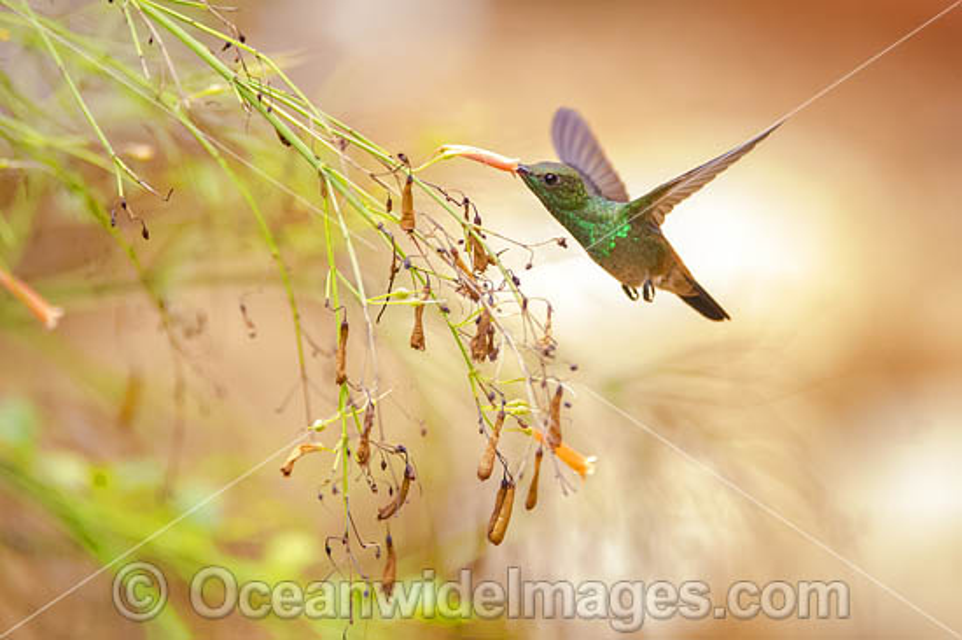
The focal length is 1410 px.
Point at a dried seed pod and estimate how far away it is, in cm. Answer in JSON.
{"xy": [490, 450], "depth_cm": 42.2}
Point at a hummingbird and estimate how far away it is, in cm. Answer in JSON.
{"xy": [621, 214], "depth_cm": 49.4}
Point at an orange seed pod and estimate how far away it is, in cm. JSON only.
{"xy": [501, 513], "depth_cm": 43.7}
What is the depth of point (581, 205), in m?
0.492
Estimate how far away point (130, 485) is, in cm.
73.3
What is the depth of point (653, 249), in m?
0.488
